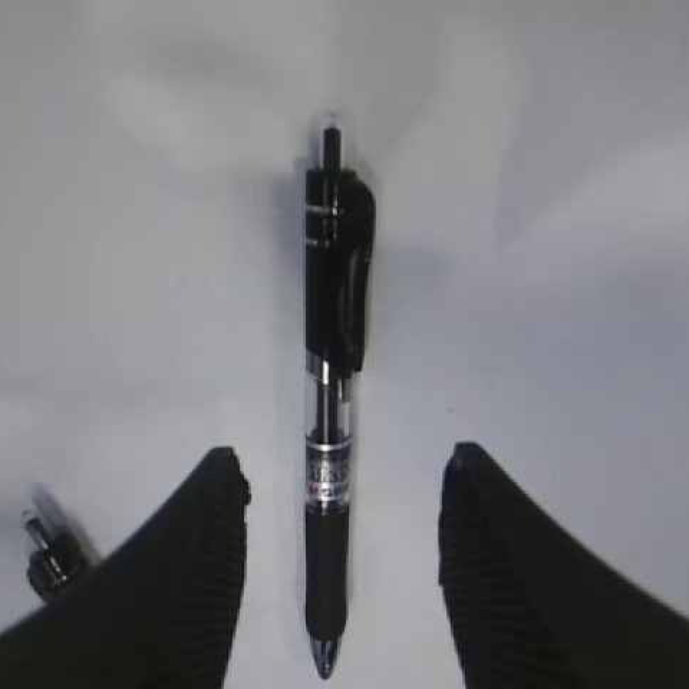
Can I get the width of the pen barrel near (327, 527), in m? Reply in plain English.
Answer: Roughly 0.010 m.
